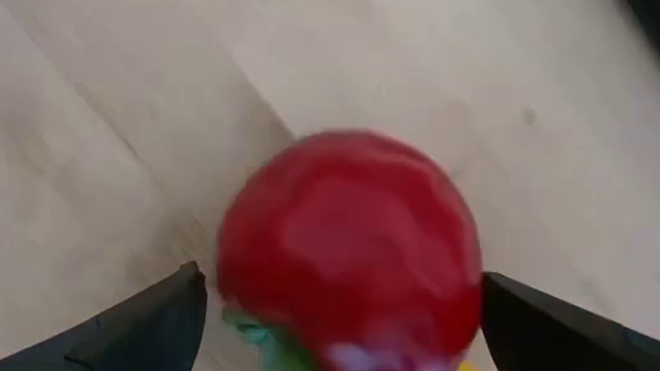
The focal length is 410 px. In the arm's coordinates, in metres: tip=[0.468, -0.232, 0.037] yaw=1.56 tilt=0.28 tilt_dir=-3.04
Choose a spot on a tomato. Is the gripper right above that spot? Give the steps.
Tomato: at (348, 263)
Spot straight below the gripper: (349, 283)
Error right in the picture ≈ -0.002 m
Error up in the picture ≈ 0.009 m
Picture right, in the arm's axes = (cos(yaw), sin(yaw)) = (cos(1.56), sin(1.56)) = (0.011, 1.000)
Picture up, in the arm's axes = (-sin(yaw), cos(yaw)) = (-1.000, 0.011)
Move = error right × picture right + error up × picture up = -0.002 × (0.011, 1.000) + 0.009 × (-1.000, 0.011) = (-0.009, -0.002) m
Target = tip + move = (0.468, -0.232) + (-0.009, -0.002) = (0.459, -0.234) m
Length of the move = √((-0.009)² + (-0.002)²) = 0.009 m
Lined up (within 0.02 m)? 0.009 < 0.02, so yes
